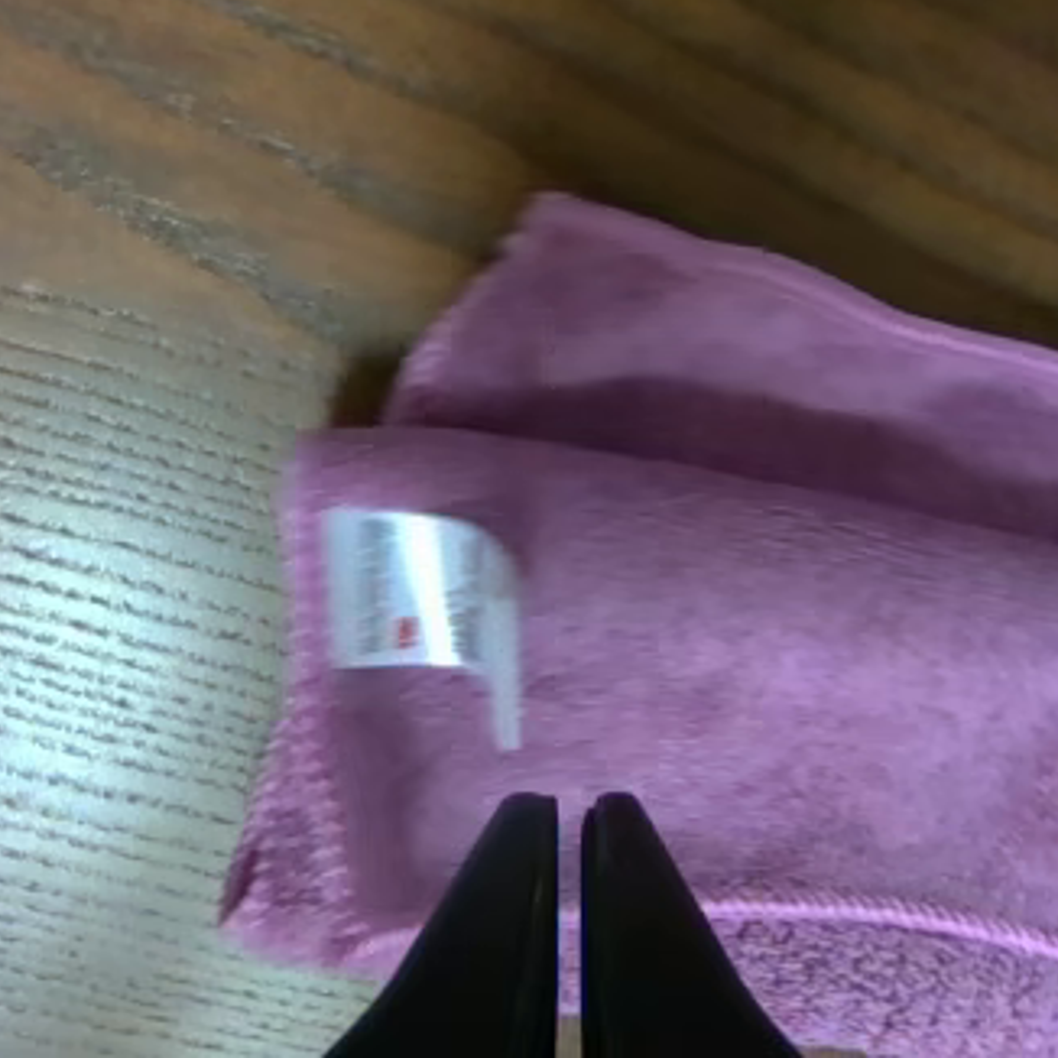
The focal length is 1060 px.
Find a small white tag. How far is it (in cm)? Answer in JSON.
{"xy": [420, 582], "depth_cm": 14.8}
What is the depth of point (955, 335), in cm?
16.1
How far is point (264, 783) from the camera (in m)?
0.164
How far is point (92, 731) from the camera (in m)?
0.160
